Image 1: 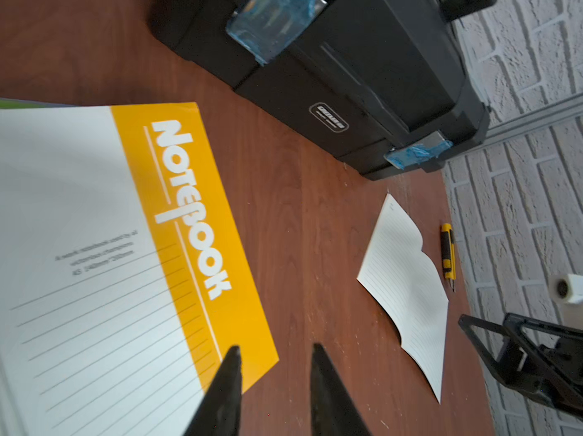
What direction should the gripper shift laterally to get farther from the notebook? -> right
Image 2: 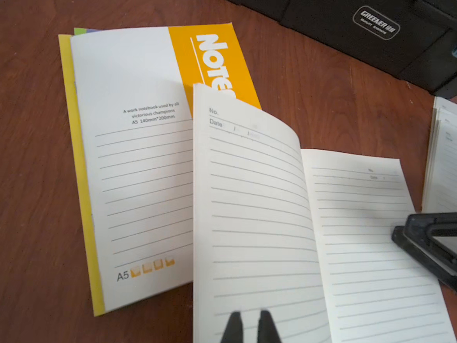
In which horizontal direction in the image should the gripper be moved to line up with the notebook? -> left
